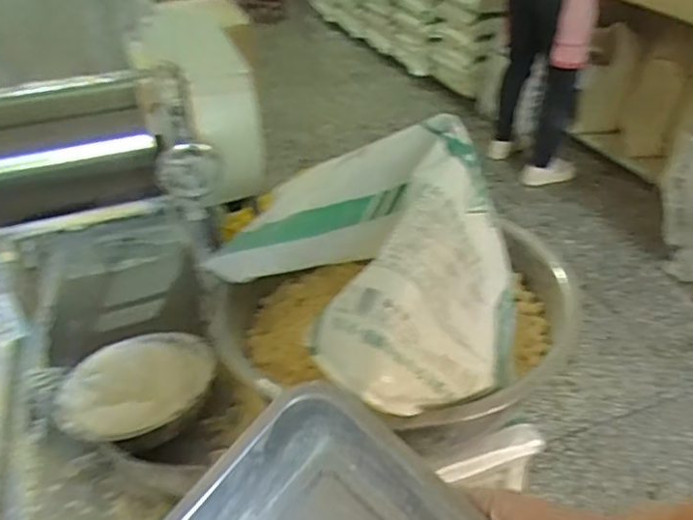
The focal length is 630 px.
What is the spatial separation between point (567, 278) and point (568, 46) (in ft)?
3.09

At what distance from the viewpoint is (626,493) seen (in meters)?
1.48

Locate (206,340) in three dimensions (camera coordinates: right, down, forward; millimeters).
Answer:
(-236, 136, 1073)

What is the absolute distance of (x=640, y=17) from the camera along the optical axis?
83.13 inches

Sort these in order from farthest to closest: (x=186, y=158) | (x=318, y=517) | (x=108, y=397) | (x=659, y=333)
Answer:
(x=659, y=333) → (x=108, y=397) → (x=186, y=158) → (x=318, y=517)

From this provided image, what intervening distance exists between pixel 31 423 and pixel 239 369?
0.46m

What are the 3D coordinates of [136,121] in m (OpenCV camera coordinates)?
(-0.313, -0.207, 0.953)

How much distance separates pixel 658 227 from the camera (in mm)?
2292

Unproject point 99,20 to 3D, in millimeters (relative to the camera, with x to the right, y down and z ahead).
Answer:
(-493, -477, 1273)

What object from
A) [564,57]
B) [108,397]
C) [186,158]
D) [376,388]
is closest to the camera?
[376,388]

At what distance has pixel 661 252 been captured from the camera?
7.084 ft

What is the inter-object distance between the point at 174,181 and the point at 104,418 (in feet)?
1.20

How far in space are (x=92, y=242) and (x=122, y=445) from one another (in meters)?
0.69

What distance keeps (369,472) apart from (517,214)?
1.96m

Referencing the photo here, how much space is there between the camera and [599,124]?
2.68m

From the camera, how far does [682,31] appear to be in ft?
6.61

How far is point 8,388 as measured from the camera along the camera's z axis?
107.0 cm

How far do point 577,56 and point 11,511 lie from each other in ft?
7.68

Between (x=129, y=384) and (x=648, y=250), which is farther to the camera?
(x=648, y=250)

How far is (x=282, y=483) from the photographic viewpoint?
50.9cm

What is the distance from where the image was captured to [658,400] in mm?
1682

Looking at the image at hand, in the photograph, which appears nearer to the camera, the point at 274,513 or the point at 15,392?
the point at 274,513

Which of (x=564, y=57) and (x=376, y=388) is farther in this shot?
(x=564, y=57)
